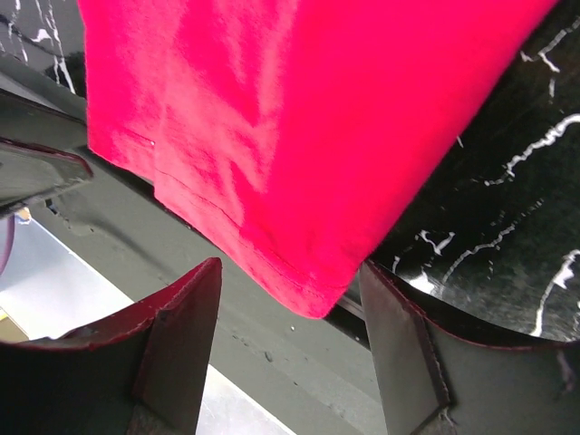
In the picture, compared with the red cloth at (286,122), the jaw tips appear lower.
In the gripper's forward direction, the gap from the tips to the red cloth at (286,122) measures 1.1 in.
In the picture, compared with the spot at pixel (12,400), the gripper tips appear higher.
